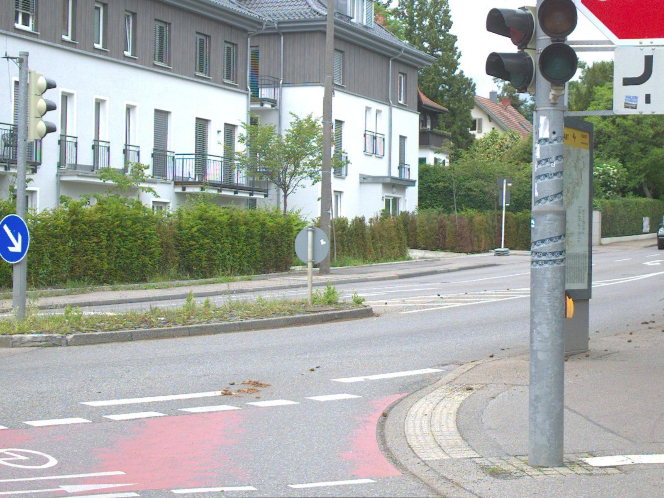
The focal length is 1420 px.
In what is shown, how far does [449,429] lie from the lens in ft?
35.4

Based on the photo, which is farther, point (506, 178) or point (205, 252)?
point (506, 178)

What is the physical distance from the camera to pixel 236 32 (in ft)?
172

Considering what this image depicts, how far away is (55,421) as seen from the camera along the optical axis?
35.9ft

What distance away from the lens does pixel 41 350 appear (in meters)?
16.5

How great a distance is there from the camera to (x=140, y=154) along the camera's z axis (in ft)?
153

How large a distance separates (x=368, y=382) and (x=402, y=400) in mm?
1195

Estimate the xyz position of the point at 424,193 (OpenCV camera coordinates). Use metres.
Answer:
(4.49, -2.69, 68.96)

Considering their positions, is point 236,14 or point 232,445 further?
point 236,14

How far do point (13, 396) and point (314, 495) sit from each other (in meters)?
4.75

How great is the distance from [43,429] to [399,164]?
184 ft

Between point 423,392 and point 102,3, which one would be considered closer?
point 423,392

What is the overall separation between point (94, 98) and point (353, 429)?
34192 mm

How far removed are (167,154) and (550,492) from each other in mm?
40428

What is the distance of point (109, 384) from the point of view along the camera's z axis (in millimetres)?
13230

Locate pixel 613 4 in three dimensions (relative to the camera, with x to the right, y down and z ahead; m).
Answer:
(1.75, -1.51, 8.85)

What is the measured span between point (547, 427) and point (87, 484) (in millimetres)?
4004

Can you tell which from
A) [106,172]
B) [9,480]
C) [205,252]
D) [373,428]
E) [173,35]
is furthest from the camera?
[173,35]

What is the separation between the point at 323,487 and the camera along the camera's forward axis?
8445mm

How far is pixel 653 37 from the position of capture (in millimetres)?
8779

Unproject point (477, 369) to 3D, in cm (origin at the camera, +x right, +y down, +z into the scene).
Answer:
(145, 120, 1416)

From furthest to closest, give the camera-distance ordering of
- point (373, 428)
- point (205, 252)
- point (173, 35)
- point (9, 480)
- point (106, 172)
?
point (173, 35) → point (106, 172) → point (205, 252) → point (373, 428) → point (9, 480)

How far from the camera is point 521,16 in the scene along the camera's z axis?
8.99m
